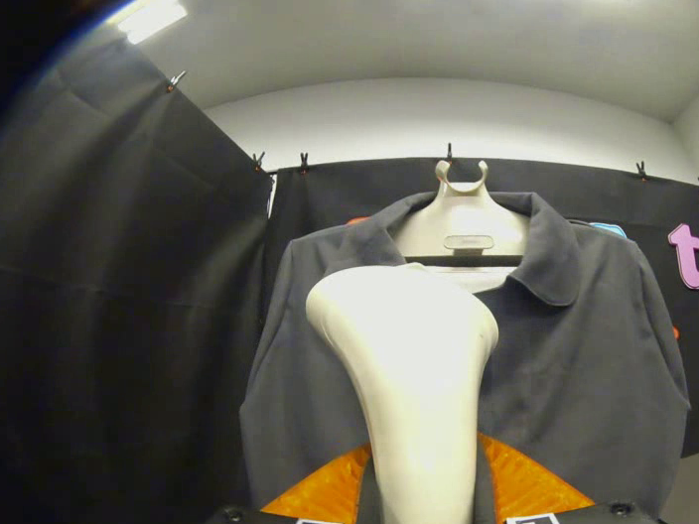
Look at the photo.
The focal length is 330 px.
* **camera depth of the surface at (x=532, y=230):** 0.27 m
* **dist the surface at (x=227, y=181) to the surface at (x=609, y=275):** 1.10 m
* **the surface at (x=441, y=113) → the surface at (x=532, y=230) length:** 1.92 m
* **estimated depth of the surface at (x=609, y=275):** 0.25 m
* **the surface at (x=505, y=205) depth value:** 0.35 m
